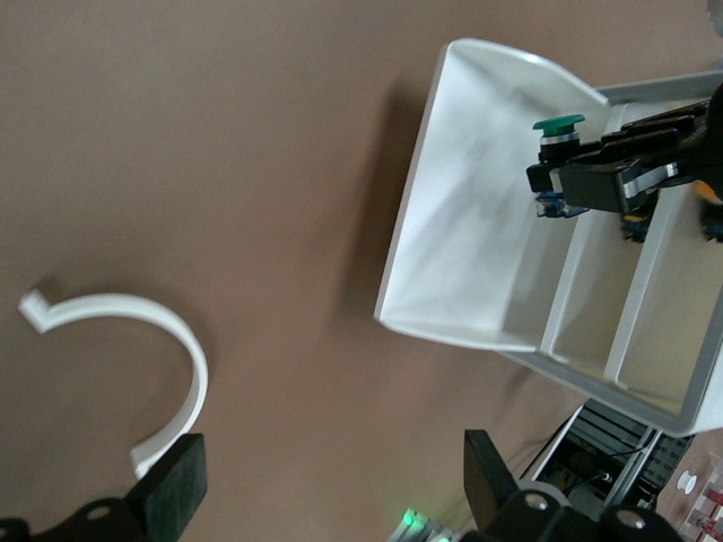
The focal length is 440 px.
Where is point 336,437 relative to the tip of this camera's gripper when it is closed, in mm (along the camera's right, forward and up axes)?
(-25, 361, -132)

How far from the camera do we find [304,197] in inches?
16.79

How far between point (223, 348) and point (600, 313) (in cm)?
37.7

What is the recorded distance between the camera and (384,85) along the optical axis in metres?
0.441

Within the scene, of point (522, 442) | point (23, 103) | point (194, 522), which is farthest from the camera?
point (522, 442)

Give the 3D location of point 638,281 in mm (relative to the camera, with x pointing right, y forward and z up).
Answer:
(235, 372, -5)

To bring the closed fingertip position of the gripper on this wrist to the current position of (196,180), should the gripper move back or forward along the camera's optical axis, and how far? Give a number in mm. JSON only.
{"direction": "forward", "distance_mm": 206}

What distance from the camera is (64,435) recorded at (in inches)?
14.41

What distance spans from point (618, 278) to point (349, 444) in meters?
0.360

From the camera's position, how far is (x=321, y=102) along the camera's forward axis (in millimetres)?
411

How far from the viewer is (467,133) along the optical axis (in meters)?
0.423

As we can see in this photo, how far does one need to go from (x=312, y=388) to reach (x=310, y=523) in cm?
18.6

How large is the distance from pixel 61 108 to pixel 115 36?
6.6cm

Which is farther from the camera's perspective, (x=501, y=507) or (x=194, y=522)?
(x=194, y=522)

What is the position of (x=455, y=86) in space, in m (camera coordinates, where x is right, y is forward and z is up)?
(0.082, 0.396, 0.172)

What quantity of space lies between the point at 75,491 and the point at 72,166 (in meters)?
0.280

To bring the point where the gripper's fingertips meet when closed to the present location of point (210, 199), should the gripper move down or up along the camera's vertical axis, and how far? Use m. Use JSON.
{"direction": "up", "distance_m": 0.129}

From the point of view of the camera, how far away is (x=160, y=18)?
329mm

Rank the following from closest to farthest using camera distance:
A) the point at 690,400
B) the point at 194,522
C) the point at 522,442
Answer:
1. the point at 690,400
2. the point at 194,522
3. the point at 522,442

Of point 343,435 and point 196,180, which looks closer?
point 196,180

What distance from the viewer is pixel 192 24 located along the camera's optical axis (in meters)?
0.340

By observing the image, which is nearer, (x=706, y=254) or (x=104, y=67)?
(x=104, y=67)

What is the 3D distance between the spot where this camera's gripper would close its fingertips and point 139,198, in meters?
0.284

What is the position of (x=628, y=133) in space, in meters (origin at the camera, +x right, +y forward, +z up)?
(0.196, 0.323, 0.106)

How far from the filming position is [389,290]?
0.418 metres

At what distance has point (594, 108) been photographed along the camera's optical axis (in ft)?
1.393

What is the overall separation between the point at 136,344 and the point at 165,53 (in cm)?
24.0
